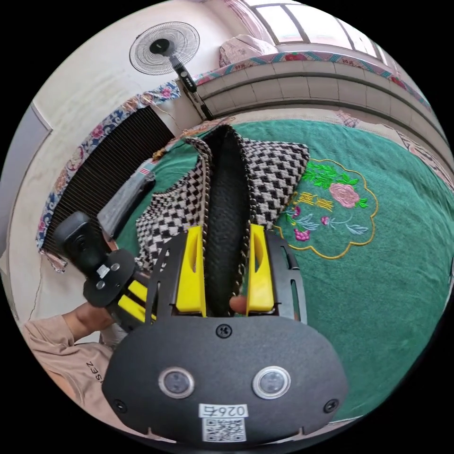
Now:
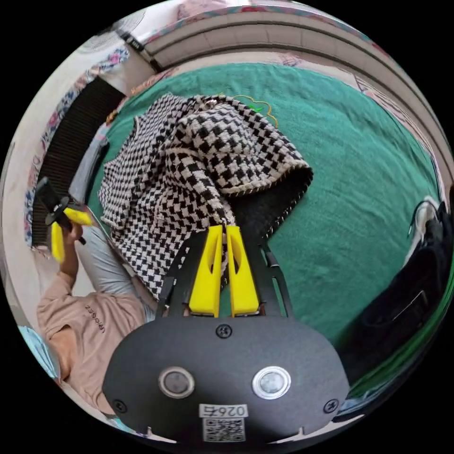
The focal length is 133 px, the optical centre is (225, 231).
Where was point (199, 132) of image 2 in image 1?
moved
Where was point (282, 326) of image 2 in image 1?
on the gripper
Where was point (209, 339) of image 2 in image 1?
on the gripper
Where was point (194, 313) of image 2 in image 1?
on the gripper
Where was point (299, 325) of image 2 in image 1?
on the gripper
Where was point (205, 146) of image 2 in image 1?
moved
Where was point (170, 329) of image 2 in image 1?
on the gripper
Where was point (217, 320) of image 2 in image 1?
on the gripper
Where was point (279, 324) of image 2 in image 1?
on the gripper
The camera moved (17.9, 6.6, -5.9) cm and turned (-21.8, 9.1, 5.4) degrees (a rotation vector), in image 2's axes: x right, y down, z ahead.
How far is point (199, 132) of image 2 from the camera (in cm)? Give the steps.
In image 1: it moved, so can't triangulate
Depth by eye ~ 16.0 cm
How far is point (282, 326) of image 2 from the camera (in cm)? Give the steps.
In image 1: it moves with the camera, so can't triangulate
Depth by eye ~ 4.5 cm
